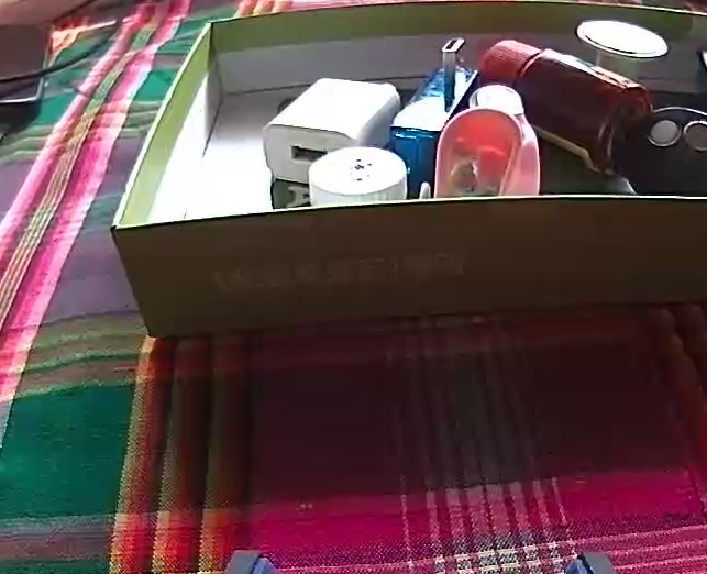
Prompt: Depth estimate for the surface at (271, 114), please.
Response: ~0.259 meters

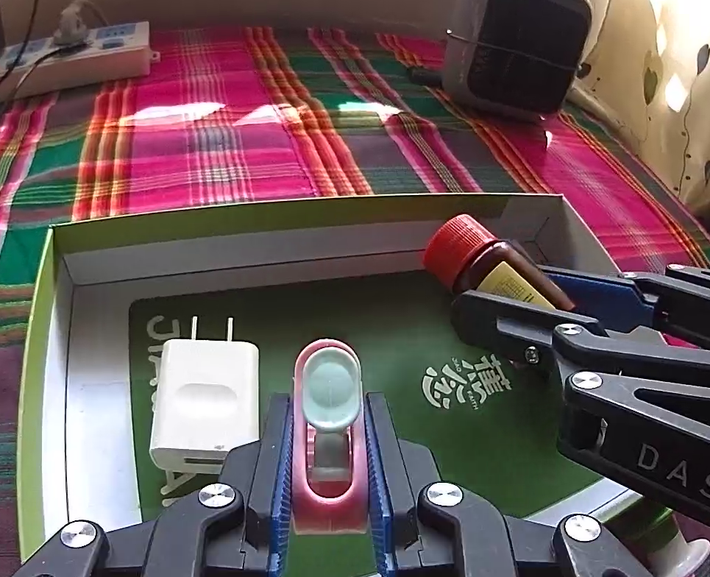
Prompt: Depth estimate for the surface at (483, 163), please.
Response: ~0.296 meters

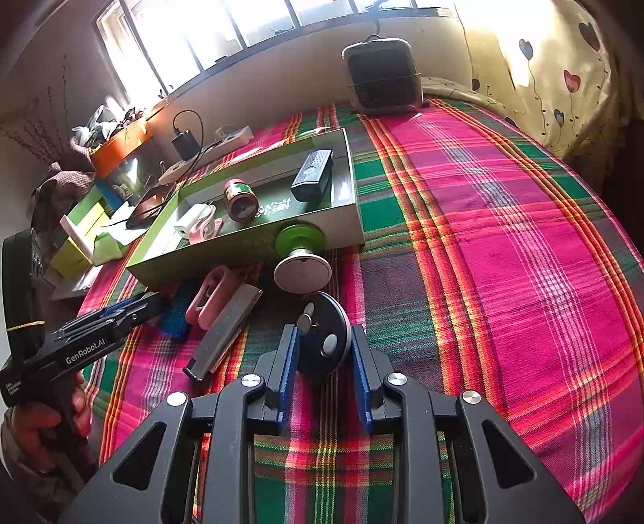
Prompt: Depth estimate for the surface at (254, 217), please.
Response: ~0.235 meters

